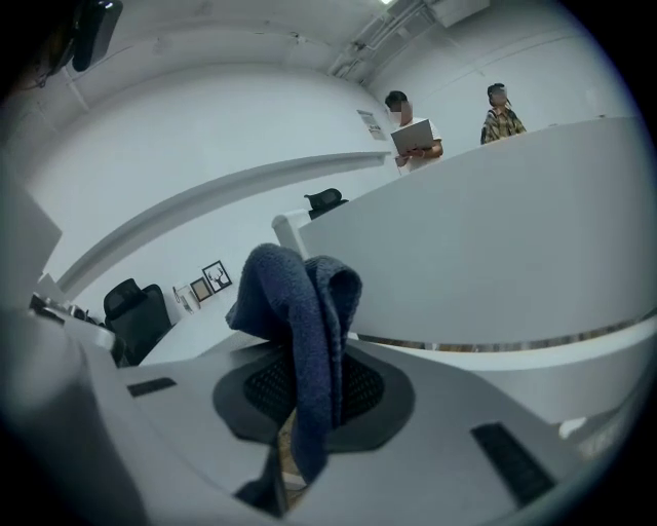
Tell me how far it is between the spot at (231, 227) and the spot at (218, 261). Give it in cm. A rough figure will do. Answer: 28 cm.
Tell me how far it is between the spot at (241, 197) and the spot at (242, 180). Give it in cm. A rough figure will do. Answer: 15 cm.
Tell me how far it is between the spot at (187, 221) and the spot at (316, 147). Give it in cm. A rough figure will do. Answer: 131 cm.
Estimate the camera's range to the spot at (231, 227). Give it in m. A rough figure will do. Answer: 1.08 m.
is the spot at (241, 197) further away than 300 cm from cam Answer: No.
